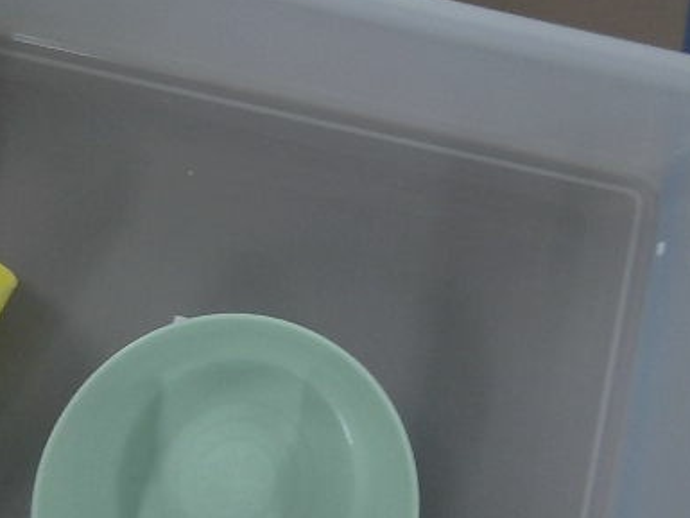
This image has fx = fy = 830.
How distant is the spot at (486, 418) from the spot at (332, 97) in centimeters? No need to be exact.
13
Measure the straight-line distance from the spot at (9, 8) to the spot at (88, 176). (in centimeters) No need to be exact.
7
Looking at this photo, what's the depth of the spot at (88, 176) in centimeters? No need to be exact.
31
